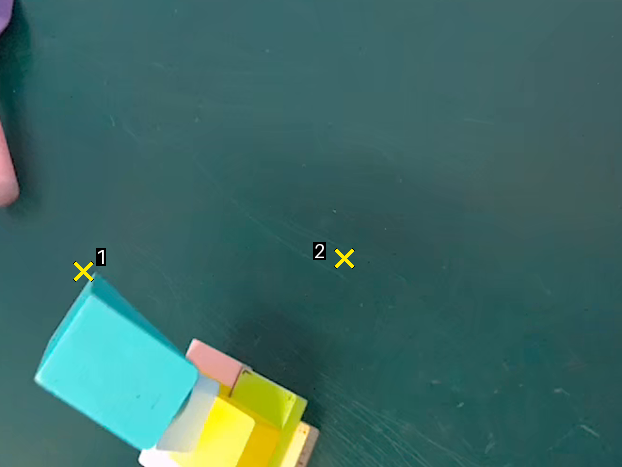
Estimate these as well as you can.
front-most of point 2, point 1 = point 2
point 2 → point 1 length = 16.4 centimeters
